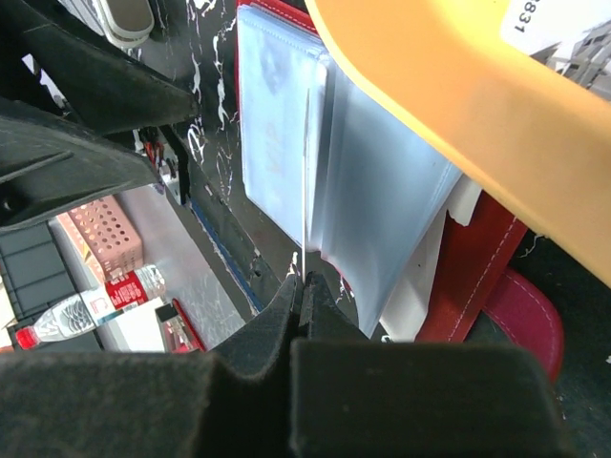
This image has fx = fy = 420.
<question>Report the depth value at point (532, 157). Answer in inches. Roughly is fine. Tell me briefly.</question>
<answer>Relative to the camera, point (532, 157) sits at a depth of 3 inches.</answer>
<question>Point (581, 199) is how far from the camera? Answer in inches. Roughly is fine. Tell me briefly.</question>
<answer>From where the picture was taken, point (581, 199) is about 3 inches away.</answer>
<question>What depth would a depth sensor at the camera report for point (107, 305)? Answer in inches. Roughly is fine. Tell me briefly.</question>
<answer>The estimated depth of point (107, 305) from the camera is 27 inches.</answer>
